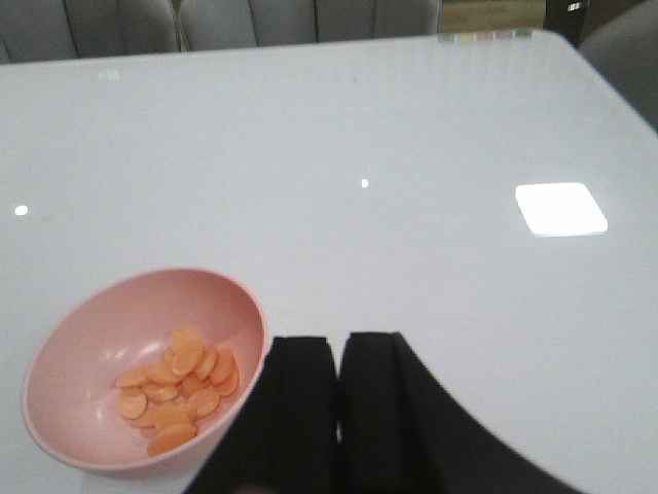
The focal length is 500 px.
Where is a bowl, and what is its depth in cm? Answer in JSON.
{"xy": [119, 329], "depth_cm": 33.5}
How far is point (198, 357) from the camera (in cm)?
33.1
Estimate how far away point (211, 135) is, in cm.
58.1
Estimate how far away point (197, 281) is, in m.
0.341
